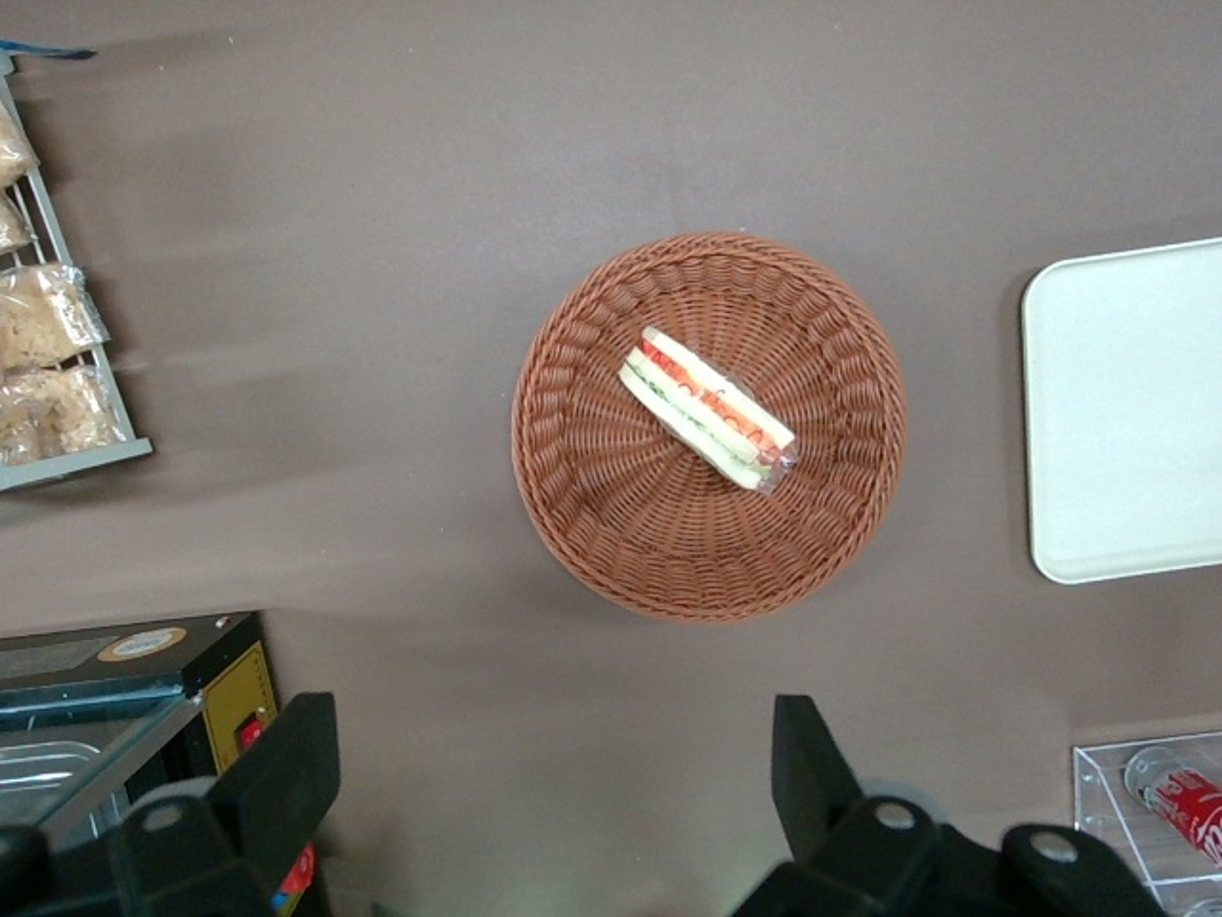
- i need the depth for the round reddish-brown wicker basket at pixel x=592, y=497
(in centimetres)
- Maybe 60.0 cm.
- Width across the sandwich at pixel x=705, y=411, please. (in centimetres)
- I'd put it at 5.3 cm.
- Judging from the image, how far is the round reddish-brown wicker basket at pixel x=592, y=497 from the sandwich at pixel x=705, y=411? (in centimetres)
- Roughly 13.8 cm.
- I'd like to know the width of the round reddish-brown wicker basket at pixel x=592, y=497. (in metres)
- Something like 0.290 m.
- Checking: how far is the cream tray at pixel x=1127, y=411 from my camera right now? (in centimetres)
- About 59.5 cm from the camera.
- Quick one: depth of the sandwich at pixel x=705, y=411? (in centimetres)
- It's about 50.6 cm away.
